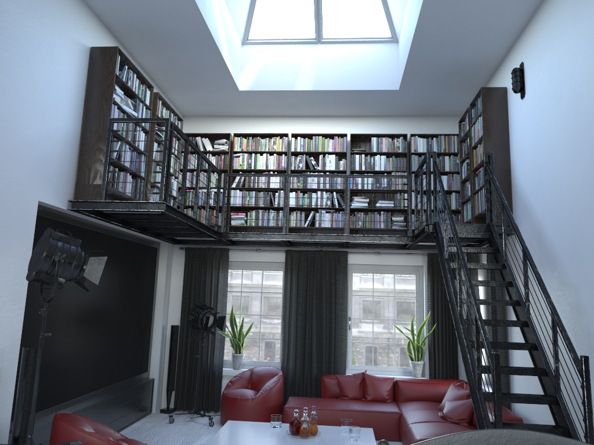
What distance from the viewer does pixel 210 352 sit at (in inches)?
297

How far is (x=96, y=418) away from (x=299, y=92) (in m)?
4.80

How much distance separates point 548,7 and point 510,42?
93cm

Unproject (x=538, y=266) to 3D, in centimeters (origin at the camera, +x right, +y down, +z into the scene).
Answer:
(231, 62, 491)

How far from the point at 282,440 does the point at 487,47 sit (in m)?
4.81

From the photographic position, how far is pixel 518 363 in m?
5.43

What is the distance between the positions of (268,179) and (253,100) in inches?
47.0

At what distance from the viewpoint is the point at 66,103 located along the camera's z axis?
4.85m

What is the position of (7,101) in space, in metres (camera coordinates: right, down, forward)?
(-2.26, -0.79, 4.00)

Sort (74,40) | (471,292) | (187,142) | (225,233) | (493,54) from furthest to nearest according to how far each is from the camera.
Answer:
1. (225,233)
2. (493,54)
3. (187,142)
4. (74,40)
5. (471,292)

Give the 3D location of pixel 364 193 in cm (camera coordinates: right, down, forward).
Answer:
(104, -12, 788)

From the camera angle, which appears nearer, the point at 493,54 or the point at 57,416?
the point at 57,416

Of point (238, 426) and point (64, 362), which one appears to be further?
point (238, 426)

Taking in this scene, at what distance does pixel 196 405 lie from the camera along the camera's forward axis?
291 inches

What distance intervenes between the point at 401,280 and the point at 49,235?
214 inches

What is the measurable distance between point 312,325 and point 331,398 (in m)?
1.03

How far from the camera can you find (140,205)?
4864mm

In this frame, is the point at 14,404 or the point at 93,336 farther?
the point at 93,336

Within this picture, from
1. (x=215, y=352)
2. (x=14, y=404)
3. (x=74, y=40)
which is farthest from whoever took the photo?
(x=215, y=352)

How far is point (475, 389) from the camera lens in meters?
3.89

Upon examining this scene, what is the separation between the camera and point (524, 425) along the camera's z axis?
11.9 feet

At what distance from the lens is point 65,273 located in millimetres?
3532

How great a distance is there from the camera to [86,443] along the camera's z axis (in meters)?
3.81
